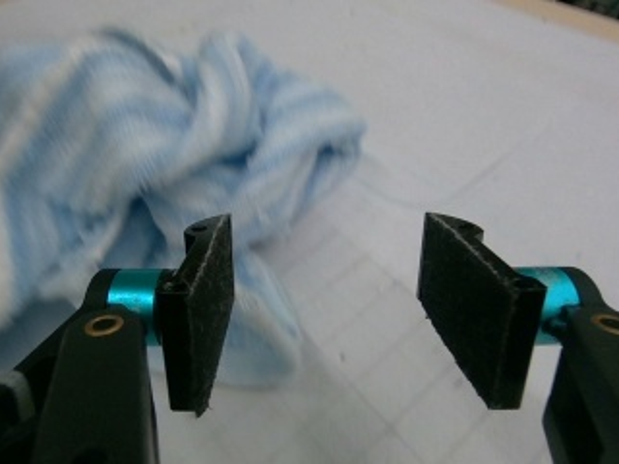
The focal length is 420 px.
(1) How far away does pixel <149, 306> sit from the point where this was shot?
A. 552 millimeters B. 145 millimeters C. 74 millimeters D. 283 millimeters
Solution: C
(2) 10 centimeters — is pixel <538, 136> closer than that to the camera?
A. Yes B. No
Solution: B
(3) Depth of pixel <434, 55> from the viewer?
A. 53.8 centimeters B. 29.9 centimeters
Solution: B
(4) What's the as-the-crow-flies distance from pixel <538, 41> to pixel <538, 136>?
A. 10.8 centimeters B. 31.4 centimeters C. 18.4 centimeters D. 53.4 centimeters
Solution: A
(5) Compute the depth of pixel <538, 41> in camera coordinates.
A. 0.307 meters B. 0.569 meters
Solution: A
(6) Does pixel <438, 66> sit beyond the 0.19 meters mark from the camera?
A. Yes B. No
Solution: A
